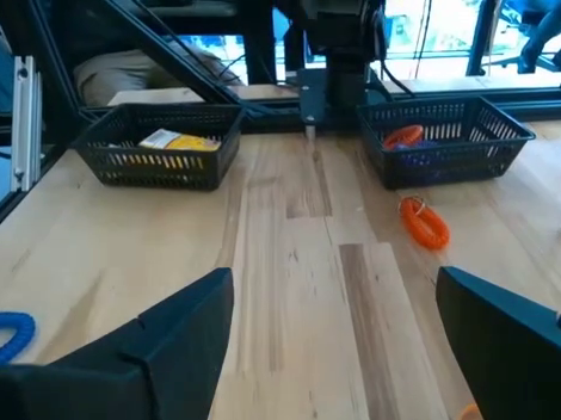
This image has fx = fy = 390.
What is the forward (approach-axis) distance from the jaw tips to the orange coil at <426, 227>? (in inches) -> ~8.7 inches
What distance is the basket at <458, 156> from the camera at? (in inches) -> ~14.7 inches
Please say if the basket at <458, 156> is on the left or right of the tool. -> right
Give me the side offset to the orange coil at <426, 227>, measured from the fingertips. (in inches) -> right 3.8 inches
